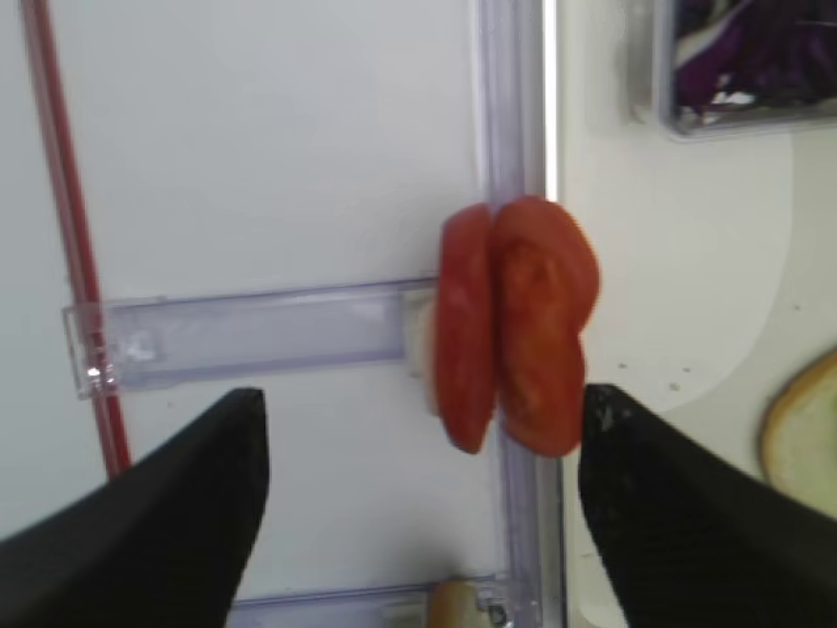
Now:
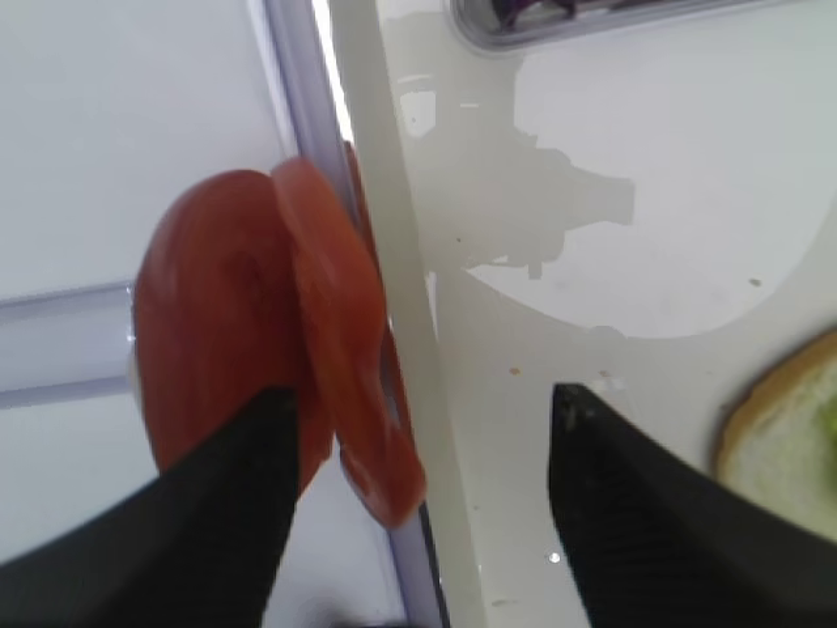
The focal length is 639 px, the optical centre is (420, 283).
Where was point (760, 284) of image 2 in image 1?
[797, 307]
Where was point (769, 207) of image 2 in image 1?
[805, 253]
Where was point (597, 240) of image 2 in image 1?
[688, 269]
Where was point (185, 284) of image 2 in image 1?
[466, 267]
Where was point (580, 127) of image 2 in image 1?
[683, 190]
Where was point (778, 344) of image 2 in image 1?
[807, 352]
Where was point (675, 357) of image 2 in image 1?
[736, 359]
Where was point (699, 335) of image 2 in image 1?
[753, 343]
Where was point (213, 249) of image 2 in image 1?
[478, 247]
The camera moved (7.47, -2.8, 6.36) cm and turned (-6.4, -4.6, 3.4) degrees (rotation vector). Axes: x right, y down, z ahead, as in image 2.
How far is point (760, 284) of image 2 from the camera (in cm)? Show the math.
In image 1: (797, 307)
Lens distortion: small
Corrected for the turn = (797, 307) rotated by (6.4, 4.6, -3.4) degrees = (870, 210)
Disparity in x = 870 - 760 = 110 px
Pixels from centre = 870 - 420 = 450 px
Depth = (focal length * move right - pixels from centre * move ahead) / disparity = (639 * 7.47 - 450 * 6.36) / 110 = (4773.33 - 2862) / 110 = 1911.33 / 110 = 17.4 cm
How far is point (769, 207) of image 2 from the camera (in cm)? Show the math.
In image 1: (805, 253)
Lens distortion: small
Corrected for the turn = (805, 253) rotated by (6.4, 4.6, -3.4) degrees = (880, 151)
Disparity in x = 880 - 769 = 111 px
Pixels from centre = 880 - 420 = 460 px
Depth = (focal length * move right - pixels from centre * move ahead) / disparity = (639 * 7.47 - 460 * 6.36) / 111 = (4773.33 - 2925.6) / 111 = 1847.73 / 111 = 16.6 cm
